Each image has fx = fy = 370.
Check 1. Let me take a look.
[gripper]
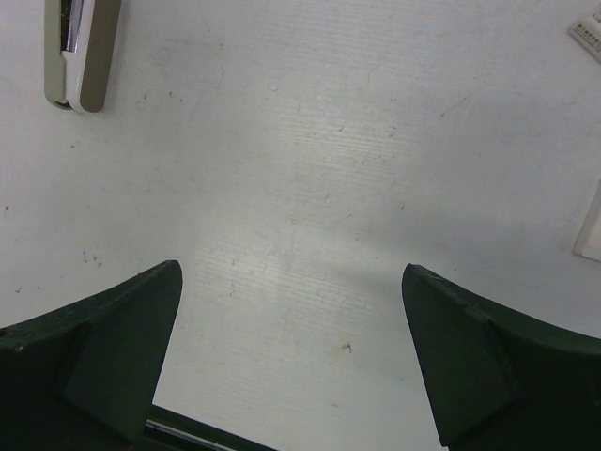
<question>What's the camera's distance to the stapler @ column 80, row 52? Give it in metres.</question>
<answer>0.287</answer>
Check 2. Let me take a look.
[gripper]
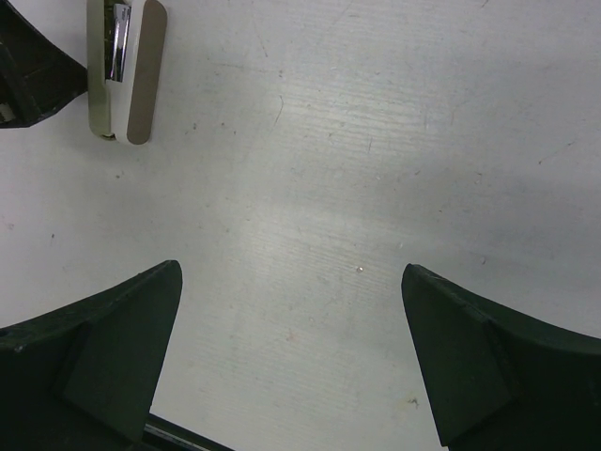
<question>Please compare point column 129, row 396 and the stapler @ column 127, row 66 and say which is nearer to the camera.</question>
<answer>point column 129, row 396</answer>
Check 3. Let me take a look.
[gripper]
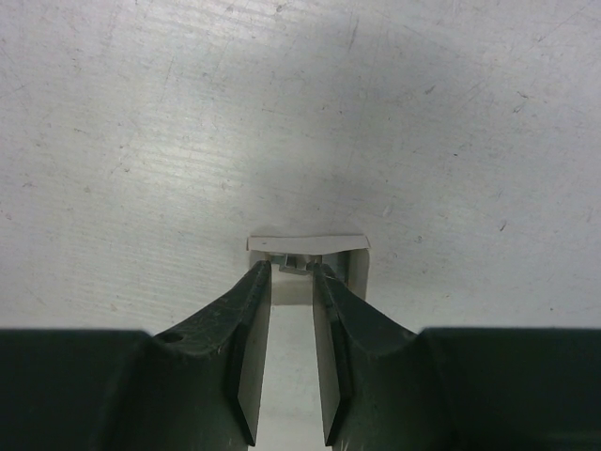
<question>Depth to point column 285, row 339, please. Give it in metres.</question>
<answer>0.191</answer>
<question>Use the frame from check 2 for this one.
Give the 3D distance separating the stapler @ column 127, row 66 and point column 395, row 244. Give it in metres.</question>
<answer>0.225</answer>
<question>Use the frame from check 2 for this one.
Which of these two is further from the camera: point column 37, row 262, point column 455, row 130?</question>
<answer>point column 37, row 262</answer>
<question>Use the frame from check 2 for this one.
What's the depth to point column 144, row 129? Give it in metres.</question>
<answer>0.284</answer>
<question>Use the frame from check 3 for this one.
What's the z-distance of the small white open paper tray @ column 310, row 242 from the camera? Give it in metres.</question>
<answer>0.166</answer>
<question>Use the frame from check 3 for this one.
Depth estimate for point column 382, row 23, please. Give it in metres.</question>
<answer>0.132</answer>
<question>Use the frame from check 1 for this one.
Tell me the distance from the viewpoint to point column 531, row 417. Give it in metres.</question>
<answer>0.069</answer>
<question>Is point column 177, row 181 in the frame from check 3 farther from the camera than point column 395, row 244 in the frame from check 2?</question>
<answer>nope</answer>
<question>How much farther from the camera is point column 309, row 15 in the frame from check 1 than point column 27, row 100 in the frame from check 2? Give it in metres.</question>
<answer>0.062</answer>
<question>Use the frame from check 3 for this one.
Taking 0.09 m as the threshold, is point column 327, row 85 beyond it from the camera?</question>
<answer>yep</answer>
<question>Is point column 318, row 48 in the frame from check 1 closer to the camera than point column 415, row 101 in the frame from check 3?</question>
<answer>nope</answer>
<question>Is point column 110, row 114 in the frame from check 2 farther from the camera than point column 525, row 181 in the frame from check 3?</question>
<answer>yep</answer>
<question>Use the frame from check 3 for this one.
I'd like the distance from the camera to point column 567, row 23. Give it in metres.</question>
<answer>0.132</answer>
